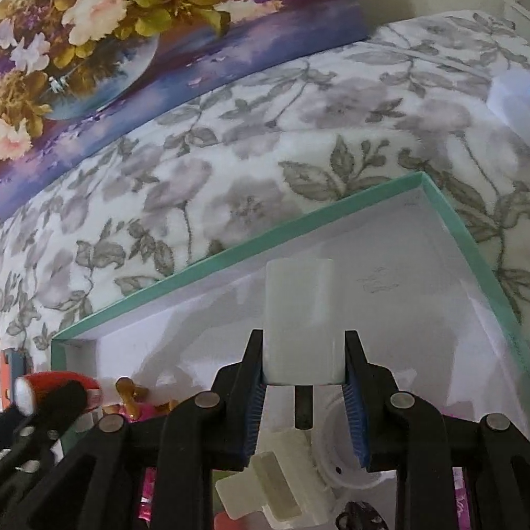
Is the measured width of the white block @ (300, 323) above 4 centimeters? Format: JSON
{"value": false}

Up or down: where is the white block @ (300, 323) in the image relative to the cream clip? Format: JSON
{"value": "up"}

